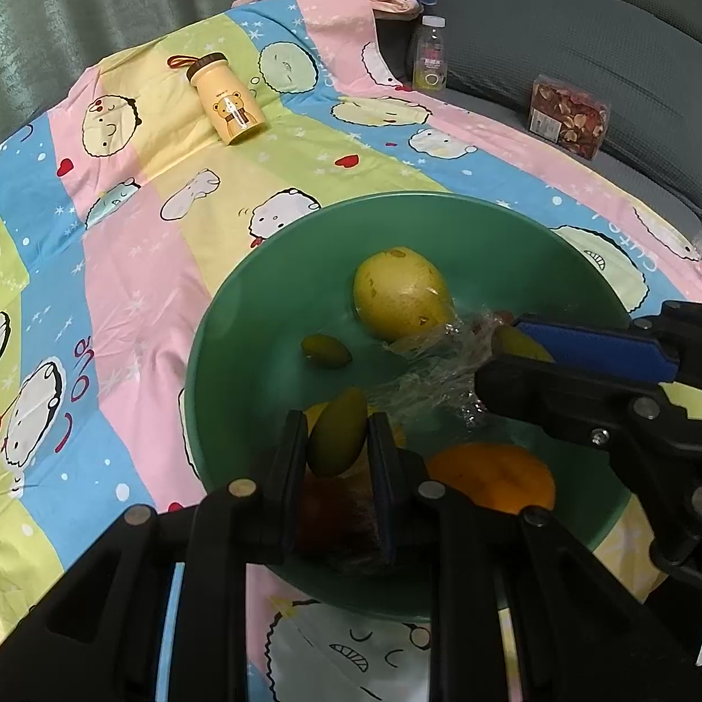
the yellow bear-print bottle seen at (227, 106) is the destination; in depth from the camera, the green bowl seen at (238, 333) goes farther
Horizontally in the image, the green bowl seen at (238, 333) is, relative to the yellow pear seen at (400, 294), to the left.
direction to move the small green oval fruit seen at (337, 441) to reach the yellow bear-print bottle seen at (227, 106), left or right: left
